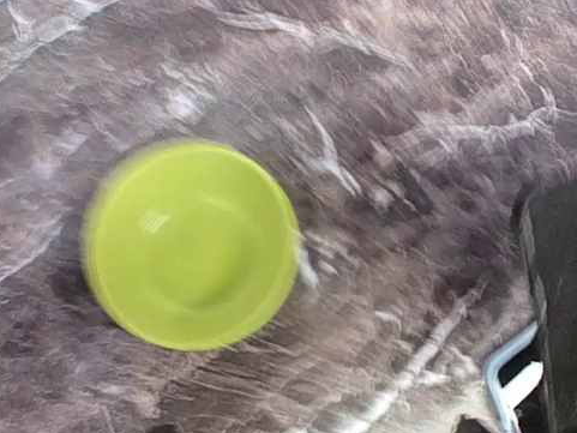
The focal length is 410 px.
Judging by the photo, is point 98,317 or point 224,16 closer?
point 98,317

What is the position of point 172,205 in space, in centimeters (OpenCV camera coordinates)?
(-7.3, -0.7, 25.1)

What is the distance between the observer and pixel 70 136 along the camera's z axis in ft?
0.927

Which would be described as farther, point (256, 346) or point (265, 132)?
point (265, 132)

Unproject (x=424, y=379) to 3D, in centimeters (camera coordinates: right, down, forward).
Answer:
(9.0, 10.9, 25.0)

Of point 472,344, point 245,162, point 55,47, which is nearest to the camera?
point 245,162

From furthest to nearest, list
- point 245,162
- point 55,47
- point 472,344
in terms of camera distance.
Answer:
point 55,47 → point 472,344 → point 245,162

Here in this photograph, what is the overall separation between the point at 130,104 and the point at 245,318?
189 mm

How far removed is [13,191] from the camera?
0.869 feet

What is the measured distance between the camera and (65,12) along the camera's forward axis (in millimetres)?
322

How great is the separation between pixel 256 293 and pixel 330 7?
0.267m

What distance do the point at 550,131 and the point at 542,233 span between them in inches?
9.48

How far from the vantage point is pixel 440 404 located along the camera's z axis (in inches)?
9.65

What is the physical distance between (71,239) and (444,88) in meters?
0.319

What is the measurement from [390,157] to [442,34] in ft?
0.515

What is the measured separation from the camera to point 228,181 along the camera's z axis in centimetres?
24.6

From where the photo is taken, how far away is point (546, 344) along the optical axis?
157mm

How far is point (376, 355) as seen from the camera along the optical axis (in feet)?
0.831

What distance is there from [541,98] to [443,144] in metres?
0.141

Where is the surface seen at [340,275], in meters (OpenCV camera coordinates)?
(0.034, 0.039, 0.268)

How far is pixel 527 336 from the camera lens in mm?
257

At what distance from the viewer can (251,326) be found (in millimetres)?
205
